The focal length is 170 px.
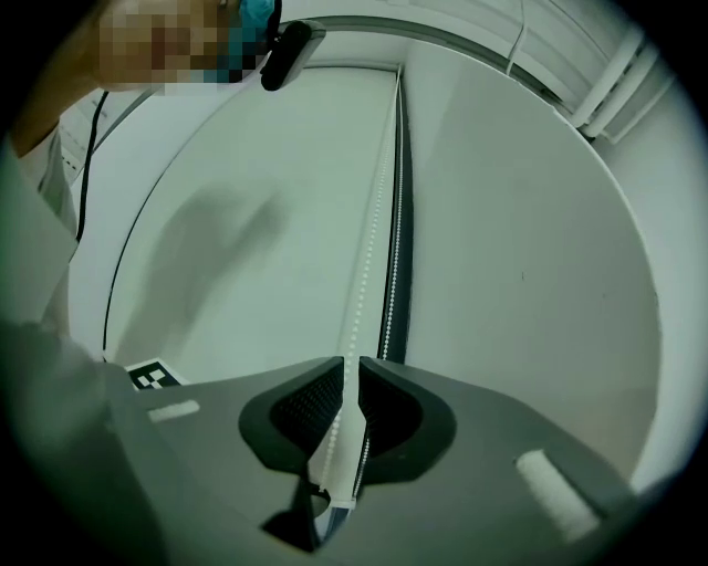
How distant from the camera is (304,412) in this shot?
2.51 inches

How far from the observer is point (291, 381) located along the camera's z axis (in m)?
0.067

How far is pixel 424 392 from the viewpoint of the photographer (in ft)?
0.194

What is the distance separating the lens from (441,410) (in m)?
0.048

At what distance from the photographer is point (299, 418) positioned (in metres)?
0.060
